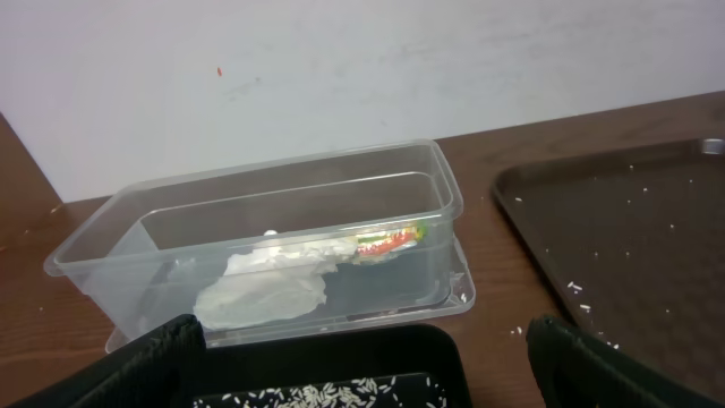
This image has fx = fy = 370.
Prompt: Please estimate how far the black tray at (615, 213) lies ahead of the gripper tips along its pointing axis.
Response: 259 mm

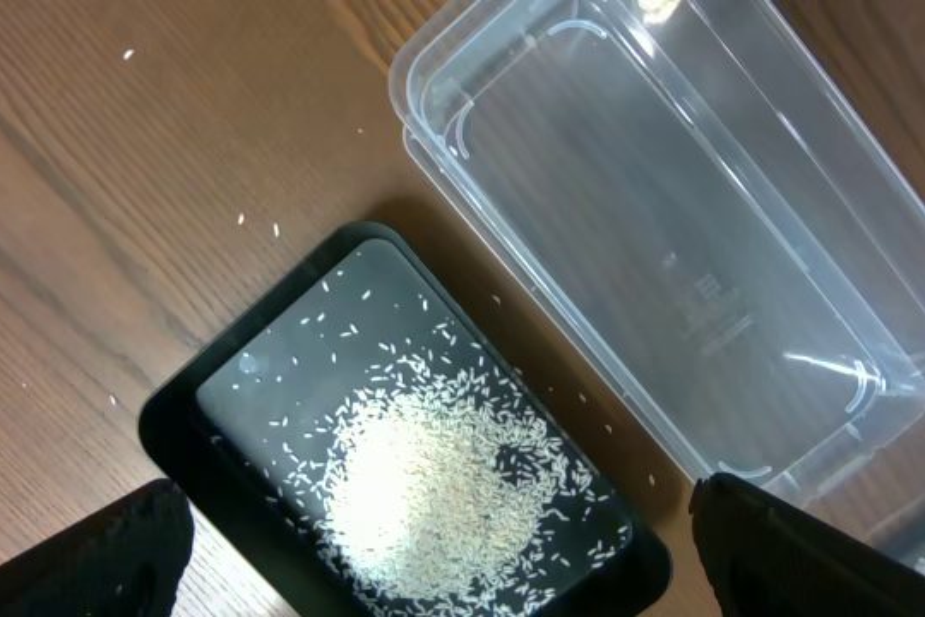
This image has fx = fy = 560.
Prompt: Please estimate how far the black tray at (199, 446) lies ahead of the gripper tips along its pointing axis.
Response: 200 mm

